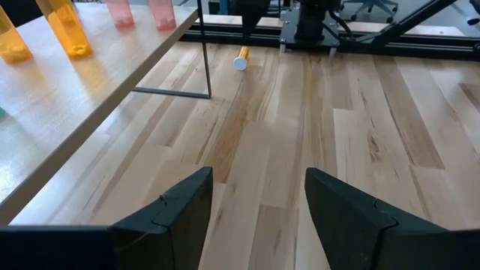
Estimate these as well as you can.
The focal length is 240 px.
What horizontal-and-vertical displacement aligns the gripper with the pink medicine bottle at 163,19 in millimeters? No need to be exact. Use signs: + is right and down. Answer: (-94, -85)
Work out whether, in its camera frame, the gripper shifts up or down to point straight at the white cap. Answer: up
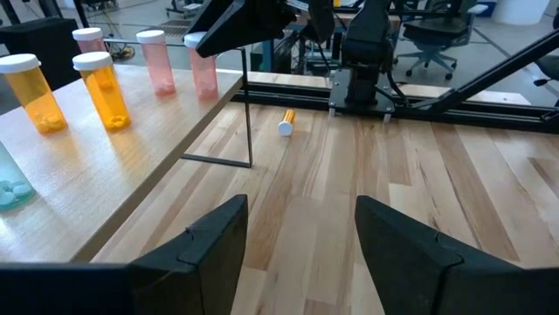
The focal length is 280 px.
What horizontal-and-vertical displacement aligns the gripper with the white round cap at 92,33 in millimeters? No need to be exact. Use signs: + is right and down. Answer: (-207, -79)
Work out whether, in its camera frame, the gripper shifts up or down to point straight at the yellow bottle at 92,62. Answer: up
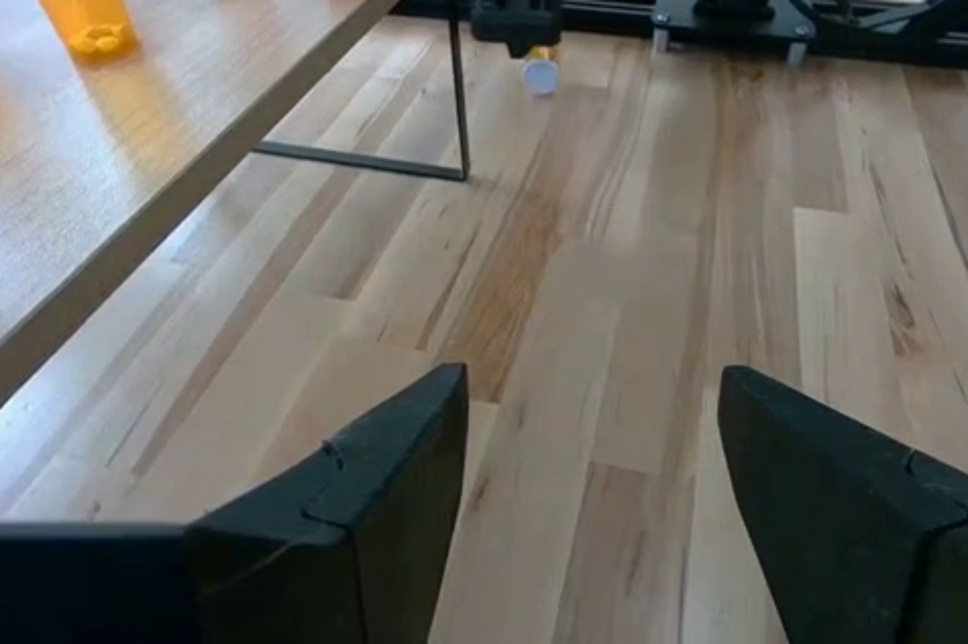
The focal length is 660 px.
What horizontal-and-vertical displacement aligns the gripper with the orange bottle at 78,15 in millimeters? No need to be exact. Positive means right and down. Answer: (-165, -65)
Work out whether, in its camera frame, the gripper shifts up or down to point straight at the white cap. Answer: up
